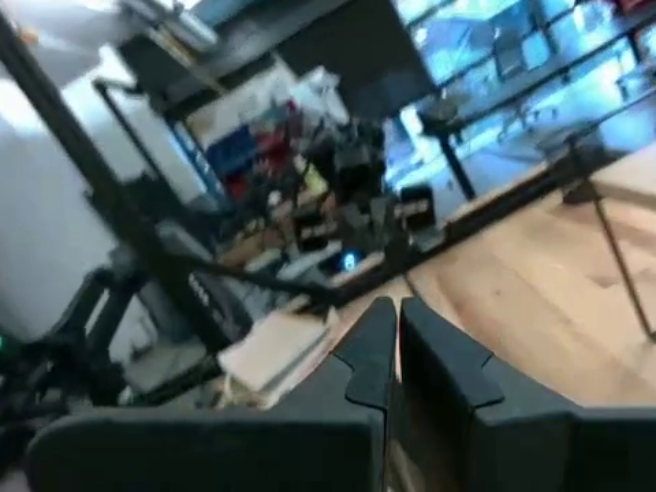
(1) Which sits further from the lens, the spot at pixel x=473, y=263 or the spot at pixel x=436, y=395? Answer in a sentence.
Solution: The spot at pixel x=473, y=263 is more distant.
(2) Which sits further from the lens, the spot at pixel x=431, y=422 or the spot at pixel x=436, y=133? Answer in a sentence.
Solution: The spot at pixel x=436, y=133 is more distant.
(3) Which sits further from the lens, the spot at pixel x=47, y=287 or the spot at pixel x=204, y=194? Answer in a sentence.
Solution: The spot at pixel x=47, y=287 is more distant.
(4) The spot at pixel x=294, y=52 from the spot at pixel x=431, y=422, distance? Roughly is fine. Tell me briefly.
Solution: Roughly 2.4m in a straight line.
